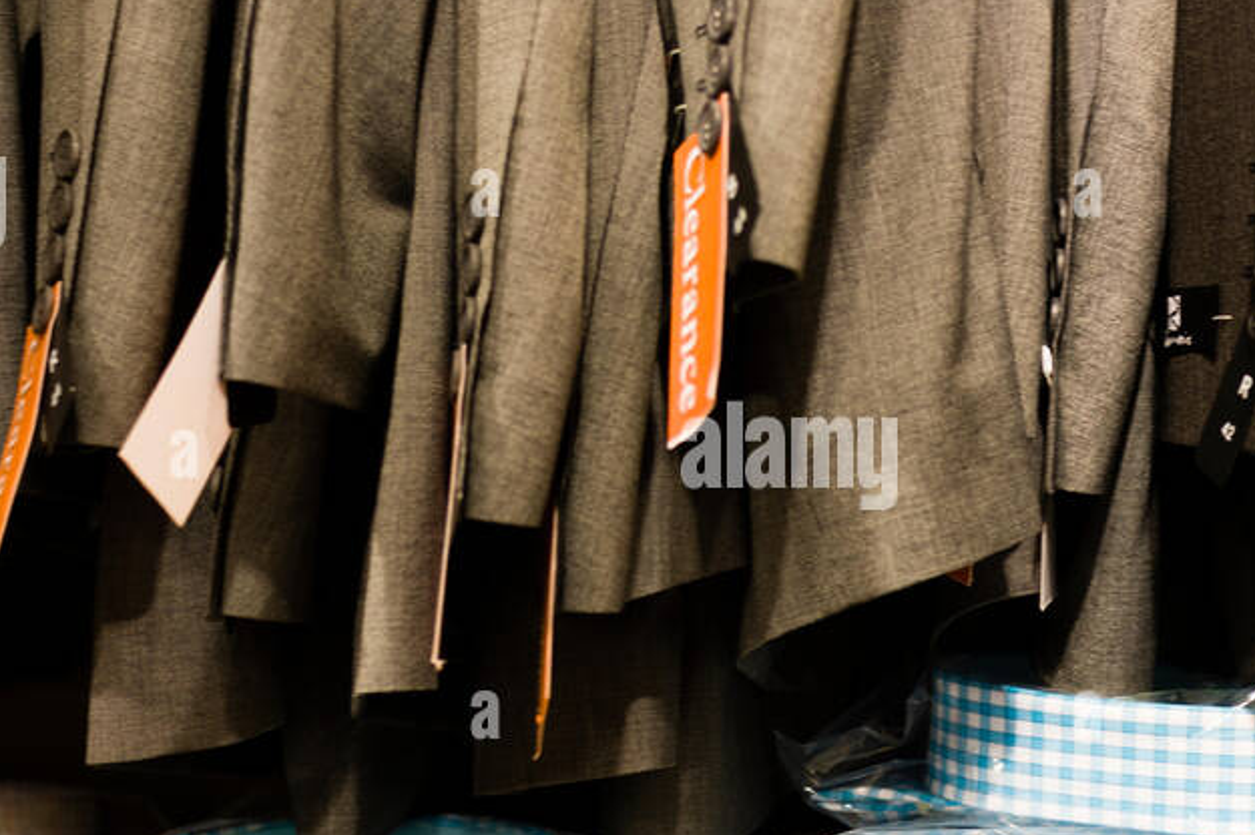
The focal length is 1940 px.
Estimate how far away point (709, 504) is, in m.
0.53
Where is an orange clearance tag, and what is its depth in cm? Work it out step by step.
Position in the image: (699, 277)
Edge pixels: (677, 448), (719, 93)
Apparent span = √((719 − 677)² + (448 − 93)²) = 357 px
True span ≈ 9.0 cm
Depth = focal length × true span / apparent span = 1940 × 9.0 / 357 = 48.9 cm
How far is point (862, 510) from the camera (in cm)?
50.8
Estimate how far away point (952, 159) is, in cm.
52.0
